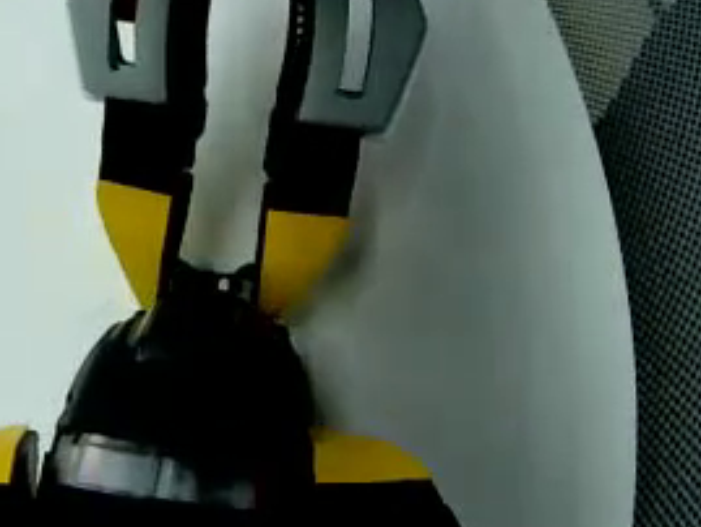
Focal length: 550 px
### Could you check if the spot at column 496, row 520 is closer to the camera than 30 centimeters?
yes

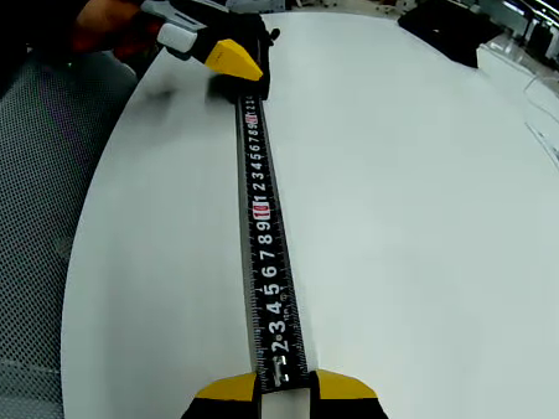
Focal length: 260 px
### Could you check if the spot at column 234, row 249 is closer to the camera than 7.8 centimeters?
no

